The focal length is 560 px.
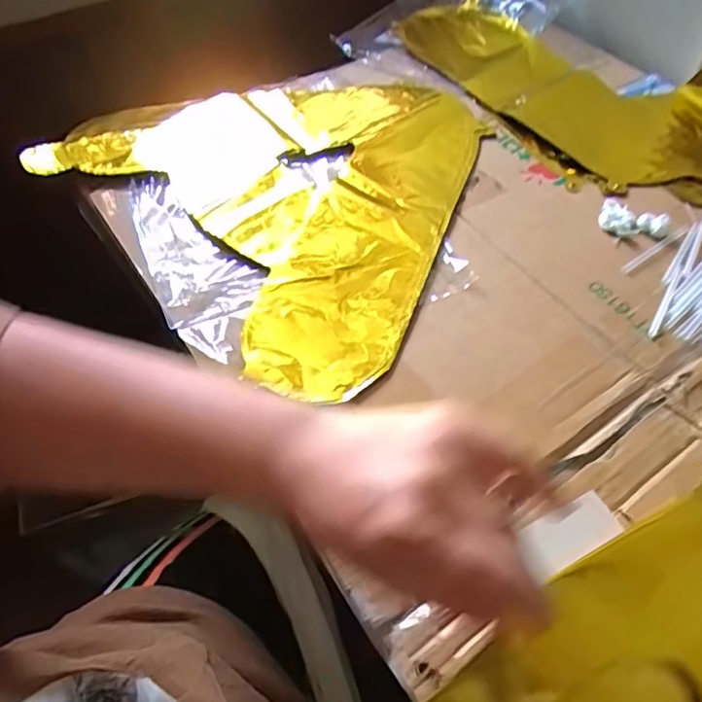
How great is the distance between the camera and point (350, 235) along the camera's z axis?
458 millimetres

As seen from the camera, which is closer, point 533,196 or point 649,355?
point 649,355

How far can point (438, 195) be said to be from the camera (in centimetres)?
49.2

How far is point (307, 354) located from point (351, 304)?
0.181ft

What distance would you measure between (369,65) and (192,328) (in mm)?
402

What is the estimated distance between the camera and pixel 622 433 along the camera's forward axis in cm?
36.7

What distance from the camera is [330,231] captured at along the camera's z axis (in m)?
0.461

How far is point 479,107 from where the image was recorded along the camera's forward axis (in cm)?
59.0

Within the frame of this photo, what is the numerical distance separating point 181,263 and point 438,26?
485 mm

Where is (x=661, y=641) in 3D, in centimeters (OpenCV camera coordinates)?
(14.4, 13.4, 25.9)

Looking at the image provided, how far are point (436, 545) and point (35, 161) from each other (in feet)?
1.736

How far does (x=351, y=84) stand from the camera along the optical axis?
614 millimetres

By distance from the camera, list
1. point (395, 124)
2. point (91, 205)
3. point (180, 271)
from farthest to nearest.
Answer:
point (395, 124)
point (91, 205)
point (180, 271)

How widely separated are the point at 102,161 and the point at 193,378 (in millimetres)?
343

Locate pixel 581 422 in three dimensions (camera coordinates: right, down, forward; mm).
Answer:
(153, 47, 371)

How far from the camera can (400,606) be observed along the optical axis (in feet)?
1.017

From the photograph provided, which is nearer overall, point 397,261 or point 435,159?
point 397,261

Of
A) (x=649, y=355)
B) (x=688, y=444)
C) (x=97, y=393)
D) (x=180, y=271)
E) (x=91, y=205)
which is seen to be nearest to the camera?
(x=97, y=393)

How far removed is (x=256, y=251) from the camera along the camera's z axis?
0.454 m

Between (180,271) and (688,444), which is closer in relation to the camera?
(688,444)

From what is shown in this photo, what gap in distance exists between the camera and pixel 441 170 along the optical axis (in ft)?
1.681

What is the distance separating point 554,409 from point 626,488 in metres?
0.064

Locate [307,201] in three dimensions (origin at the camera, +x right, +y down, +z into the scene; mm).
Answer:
(-37, -129, 485)
